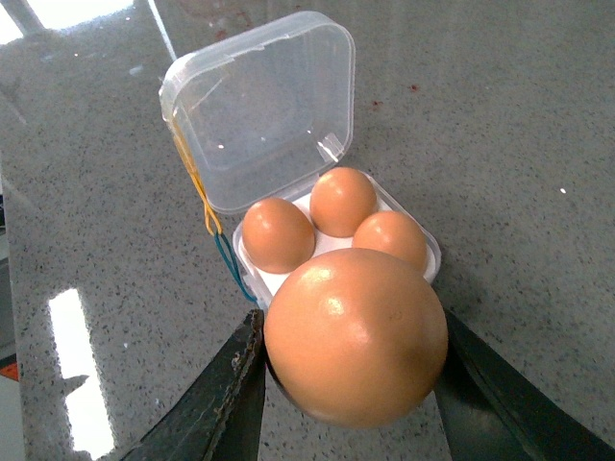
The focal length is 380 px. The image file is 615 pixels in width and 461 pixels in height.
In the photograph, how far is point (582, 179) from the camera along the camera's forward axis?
0.281 meters

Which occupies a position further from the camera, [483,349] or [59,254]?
[59,254]

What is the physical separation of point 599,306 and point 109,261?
1.049ft

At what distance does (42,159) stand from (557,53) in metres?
0.522

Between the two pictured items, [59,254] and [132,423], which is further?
[59,254]

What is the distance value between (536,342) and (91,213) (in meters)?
0.327

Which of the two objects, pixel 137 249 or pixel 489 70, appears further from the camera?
pixel 489 70

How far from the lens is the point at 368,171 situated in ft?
1.021

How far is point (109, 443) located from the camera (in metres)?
0.203

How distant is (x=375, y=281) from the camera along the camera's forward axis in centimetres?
7.9

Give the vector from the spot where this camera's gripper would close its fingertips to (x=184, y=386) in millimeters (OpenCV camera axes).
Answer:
(-79, 64, 117)

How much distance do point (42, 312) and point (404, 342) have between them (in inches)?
10.72

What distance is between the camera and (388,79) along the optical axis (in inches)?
15.43

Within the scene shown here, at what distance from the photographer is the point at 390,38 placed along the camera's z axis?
44.4cm

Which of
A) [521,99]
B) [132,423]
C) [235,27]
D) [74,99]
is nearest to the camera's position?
[132,423]

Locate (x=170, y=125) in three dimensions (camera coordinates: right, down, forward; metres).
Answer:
(-0.063, -0.050, 0.173)

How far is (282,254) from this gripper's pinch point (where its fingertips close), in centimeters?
11.5

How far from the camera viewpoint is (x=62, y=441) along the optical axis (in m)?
0.207

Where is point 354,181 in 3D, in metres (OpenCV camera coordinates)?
(0.027, -0.031, 0.225)

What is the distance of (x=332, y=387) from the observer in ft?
0.242

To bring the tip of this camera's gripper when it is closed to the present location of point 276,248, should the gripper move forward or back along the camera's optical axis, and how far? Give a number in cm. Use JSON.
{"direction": "forward", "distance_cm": 11.1}

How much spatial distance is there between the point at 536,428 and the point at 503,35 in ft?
1.580

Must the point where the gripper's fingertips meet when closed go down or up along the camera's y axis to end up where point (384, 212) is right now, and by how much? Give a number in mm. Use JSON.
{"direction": "up", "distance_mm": 35}

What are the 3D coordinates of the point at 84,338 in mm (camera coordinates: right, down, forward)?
(-144, 66, 243)

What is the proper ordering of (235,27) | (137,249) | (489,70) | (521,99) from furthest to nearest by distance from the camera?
(235,27) → (489,70) → (521,99) → (137,249)

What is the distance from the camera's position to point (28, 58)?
49.7 cm

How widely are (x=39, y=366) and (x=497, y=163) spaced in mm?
352
